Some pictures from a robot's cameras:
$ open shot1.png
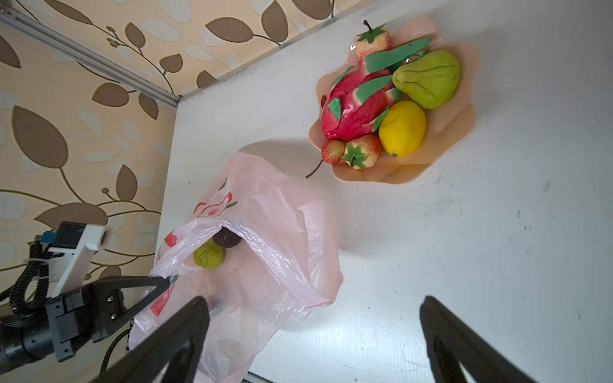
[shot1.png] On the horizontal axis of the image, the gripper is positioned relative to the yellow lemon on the left.
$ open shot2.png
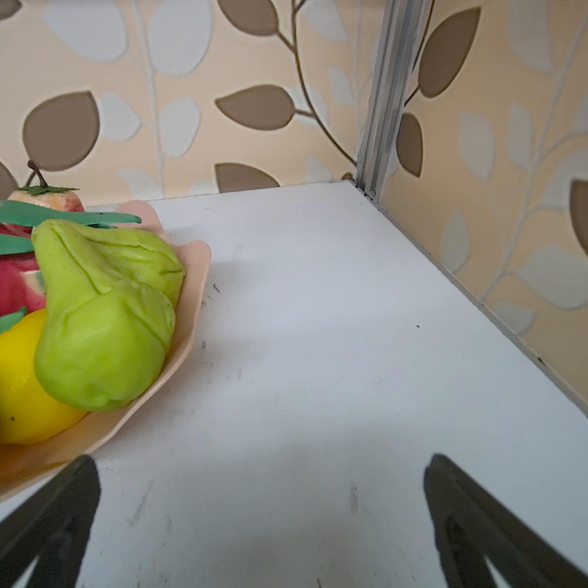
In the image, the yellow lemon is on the left.
